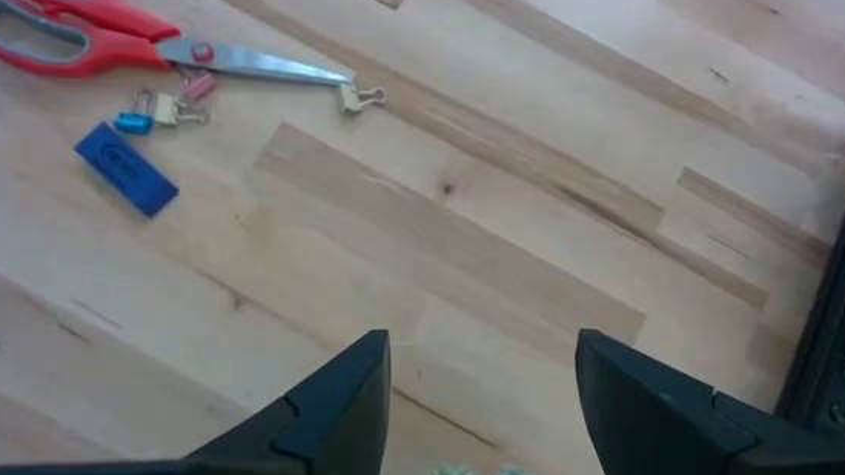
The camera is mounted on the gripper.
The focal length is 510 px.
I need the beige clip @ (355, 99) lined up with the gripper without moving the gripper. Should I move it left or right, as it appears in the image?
right
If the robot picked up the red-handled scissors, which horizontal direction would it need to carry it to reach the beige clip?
right
